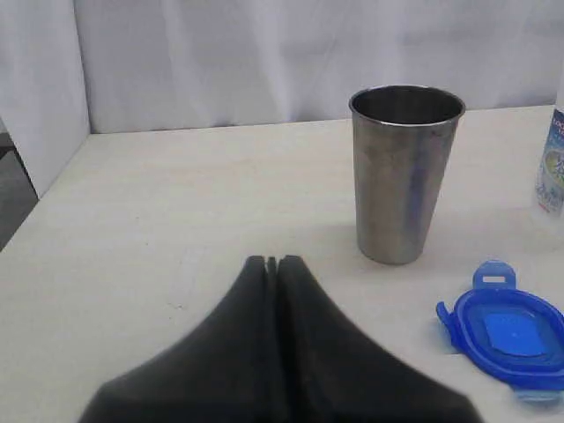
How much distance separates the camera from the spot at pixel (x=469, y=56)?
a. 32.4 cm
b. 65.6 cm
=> b. 65.6 cm
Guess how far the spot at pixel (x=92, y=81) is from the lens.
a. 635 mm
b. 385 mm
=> a. 635 mm
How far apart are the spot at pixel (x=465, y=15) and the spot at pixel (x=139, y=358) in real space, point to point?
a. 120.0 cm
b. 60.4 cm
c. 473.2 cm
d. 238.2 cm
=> b. 60.4 cm
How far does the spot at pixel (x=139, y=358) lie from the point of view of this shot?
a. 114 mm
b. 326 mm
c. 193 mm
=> b. 326 mm
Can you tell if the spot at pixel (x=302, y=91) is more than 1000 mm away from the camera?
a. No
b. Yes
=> a. No
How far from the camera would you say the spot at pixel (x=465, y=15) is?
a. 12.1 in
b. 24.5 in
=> b. 24.5 in
